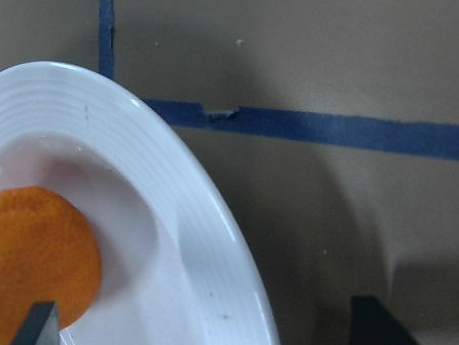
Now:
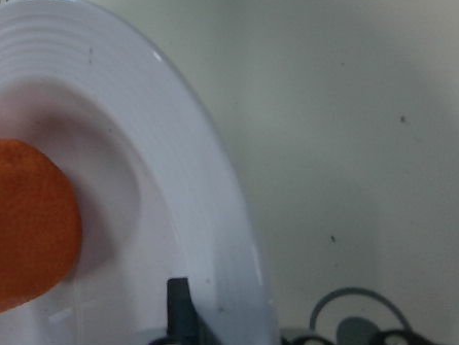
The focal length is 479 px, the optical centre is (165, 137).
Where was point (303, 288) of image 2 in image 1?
out of view
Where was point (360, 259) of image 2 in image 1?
out of view
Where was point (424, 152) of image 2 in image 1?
out of view
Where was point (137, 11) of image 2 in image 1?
out of view
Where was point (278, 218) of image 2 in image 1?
out of view
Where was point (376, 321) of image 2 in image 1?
out of view
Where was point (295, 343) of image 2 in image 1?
on the gripper
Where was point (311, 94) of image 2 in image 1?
out of view
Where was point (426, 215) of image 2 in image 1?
out of view
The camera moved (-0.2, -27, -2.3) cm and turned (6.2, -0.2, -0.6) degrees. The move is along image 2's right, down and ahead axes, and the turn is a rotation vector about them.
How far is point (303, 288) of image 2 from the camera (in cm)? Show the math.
In image 1: out of view, so can't triangulate
Depth ≈ 17.4 cm
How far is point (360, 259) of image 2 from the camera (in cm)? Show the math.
In image 1: out of view, so can't triangulate
Depth ≈ 16.2 cm
